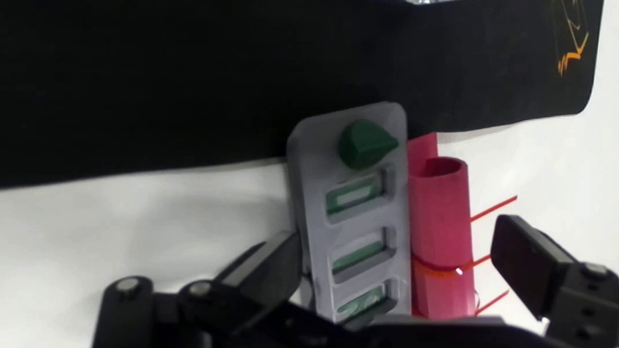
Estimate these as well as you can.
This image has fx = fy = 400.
From this vantage point, how far off is the spot at (594, 60)?
A. 105.0 centimeters B. 53.5 centimeters C. 27.2 centimeters
C. 27.2 centimeters
What's the camera depth reading for the spot at (442, 267)?
A. 10.2 centimeters B. 6.2 centimeters C. 16.7 centimeters D. 27.3 centimeters
C. 16.7 centimeters
Tell me how far into the scene the spot at (78, 42) sits, measured from the camera.
A. 9.6 centimeters B. 6.2 centimeters
A. 9.6 centimeters
